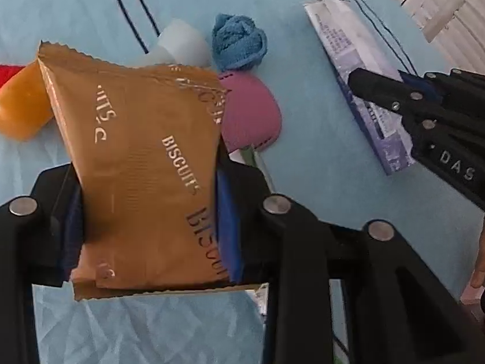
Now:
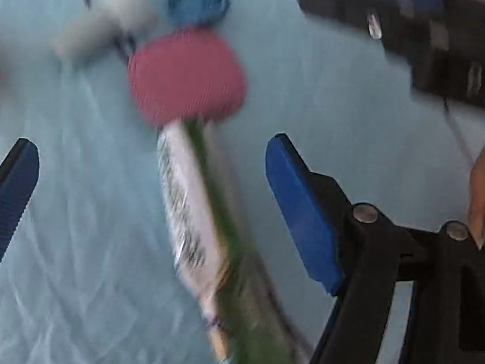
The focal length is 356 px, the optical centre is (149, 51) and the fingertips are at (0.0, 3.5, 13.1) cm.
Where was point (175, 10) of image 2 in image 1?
[221, 54]
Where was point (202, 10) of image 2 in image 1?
[246, 55]
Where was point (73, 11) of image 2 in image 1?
[130, 54]
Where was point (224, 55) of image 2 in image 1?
[264, 95]
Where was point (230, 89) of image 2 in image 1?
[270, 125]
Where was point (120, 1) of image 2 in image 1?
[176, 46]
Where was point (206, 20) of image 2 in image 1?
[248, 64]
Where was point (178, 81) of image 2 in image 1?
[228, 118]
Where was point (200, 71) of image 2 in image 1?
[245, 109]
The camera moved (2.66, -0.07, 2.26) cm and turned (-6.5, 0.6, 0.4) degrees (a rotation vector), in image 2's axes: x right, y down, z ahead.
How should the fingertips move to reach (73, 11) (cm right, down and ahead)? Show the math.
Same point in image 1: (130, 54)
Lens distortion: small
With the camera's turn undone = (130, 54) rotated by (6.5, -0.6, -0.4) degrees = (126, 14)
Shift in x = 126 - 73 = 53 px
Pixels from centre = 126 - 149 = -23 px
Depth = (focal length * move right - pixels from centre * move ahead) / shift = (356 * 2.66 - (-23) * 2.26) / 53 = (946.96 - (-51.98)) / 53 = 998.94 / 53 = 18.8 cm
Right of the camera = (x - centre x) * depth / focal length = (73 - 149) * 18.8 / 356 = -4.0 cm
Down from the camera = (y - centre y) * depth / focal length = (11 - 51) * 18.8 / 356 = -2.1 cm
From the fingertips = (right, down, depth) - fingertips = (-4.0, -2.1, 18.8) - (0.0, 3.5, 13.1) = (-4.0, -5.6, 5.7) cm
Between the fingers? no
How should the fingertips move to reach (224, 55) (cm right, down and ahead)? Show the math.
Same point in image 1: (264, 95)
Lens distortion: too large to triangulate
Estimated depth: about 17.4 cm
Right of the camera = (x - centre x) * depth / focal length = (224 - 149) * 17.4 / 356 = 3.7 cm
Down from the camera = (y - centre y) * depth / focal length = (55 - 51) * 17.4 / 356 = 0.2 cm
From the fingertips = (right, down, depth) - fingertips = (3.7, 0.2, 17.4) - (0.0, 3.5, 13.1) = (3.7, -3.3, 4.3) cm
Between the fingers? no
